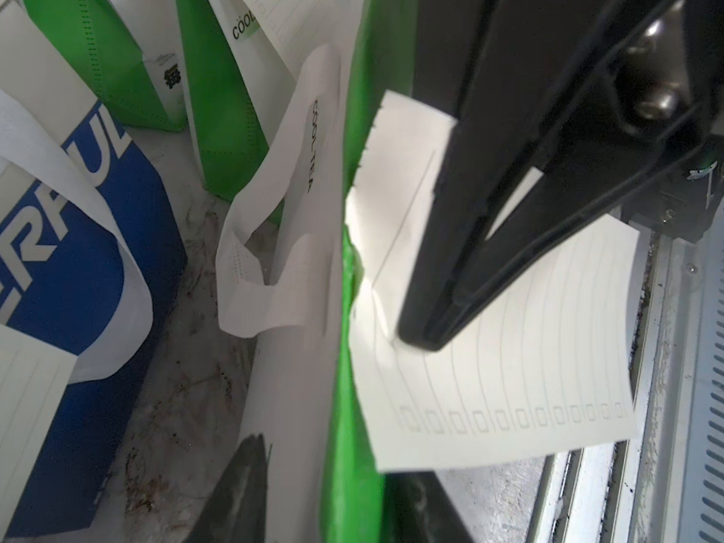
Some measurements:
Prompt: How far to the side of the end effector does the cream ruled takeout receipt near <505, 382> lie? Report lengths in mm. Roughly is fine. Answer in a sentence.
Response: For the fingers to line up with the cream ruled takeout receipt near <505, 382>, the hand should shift 43 mm to the right.

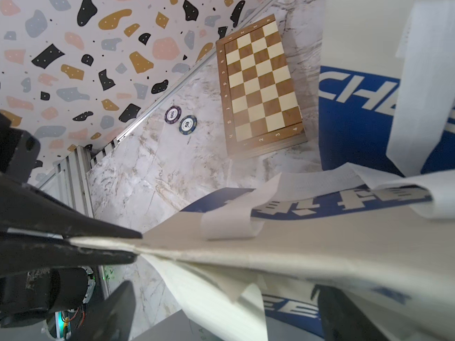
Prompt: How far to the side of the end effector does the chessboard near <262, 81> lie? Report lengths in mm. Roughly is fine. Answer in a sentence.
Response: For the fingers to line up with the chessboard, the hand should shift 55 mm to the right.

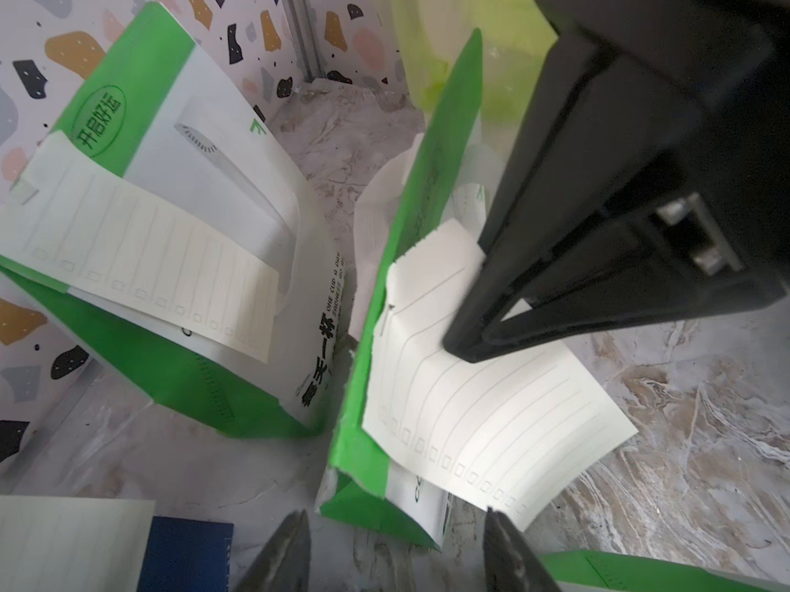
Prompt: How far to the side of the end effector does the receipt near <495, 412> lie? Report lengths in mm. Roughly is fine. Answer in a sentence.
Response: For the fingers to line up with the receipt near <495, 412>, the hand should shift 34 mm to the right.

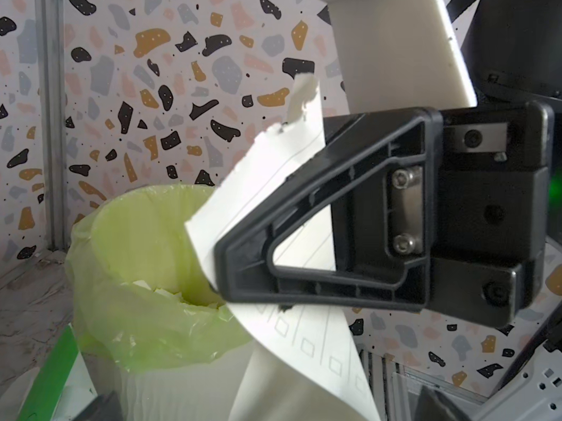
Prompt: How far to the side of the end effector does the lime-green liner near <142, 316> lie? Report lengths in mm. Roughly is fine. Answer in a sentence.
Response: For the fingers to line up with the lime-green liner near <142, 316>, the hand should shift 119 mm to the left.

